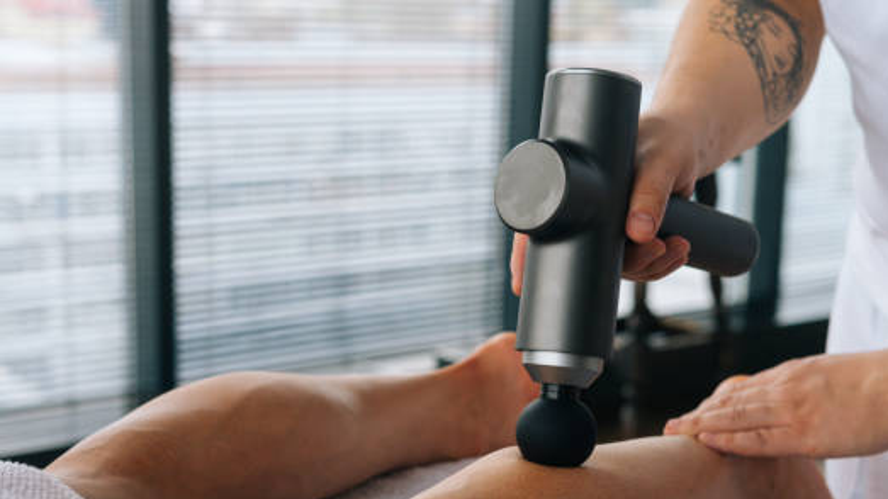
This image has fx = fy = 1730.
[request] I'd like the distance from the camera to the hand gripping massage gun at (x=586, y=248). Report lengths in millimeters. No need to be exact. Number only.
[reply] 1042
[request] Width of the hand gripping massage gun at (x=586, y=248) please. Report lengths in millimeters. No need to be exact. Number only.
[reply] 155
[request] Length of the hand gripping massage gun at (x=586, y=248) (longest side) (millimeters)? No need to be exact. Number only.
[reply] 240
